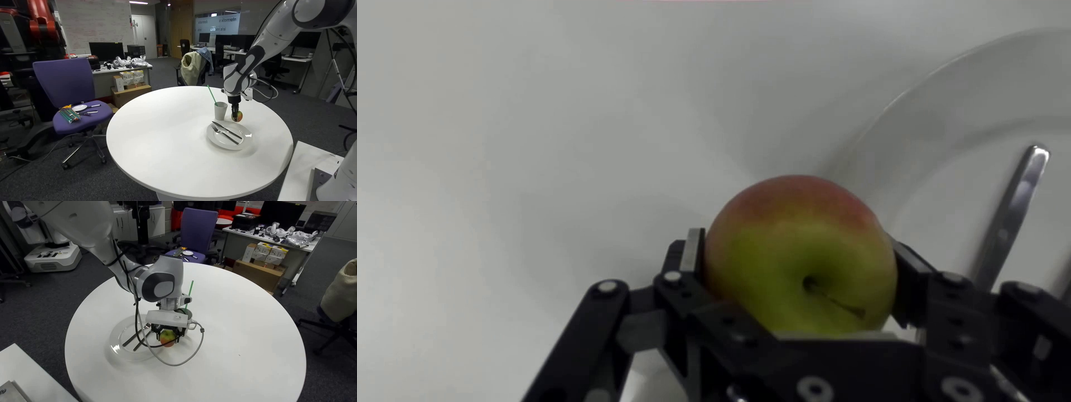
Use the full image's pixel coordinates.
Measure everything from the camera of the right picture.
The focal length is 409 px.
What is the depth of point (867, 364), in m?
0.093
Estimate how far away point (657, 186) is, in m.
0.226
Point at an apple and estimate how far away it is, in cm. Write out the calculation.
Location: (792, 240)
Edges: (705, 252), (894, 260)
Apparent size = √((894 - 705)² + (260 - 252)²) = 189 px
Physical size ≈ 6.2 cm
Depth = focal length · physical size / apparent size = 409 · 6.2 / 189 = 13.4 cm
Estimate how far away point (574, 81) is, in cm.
22.0
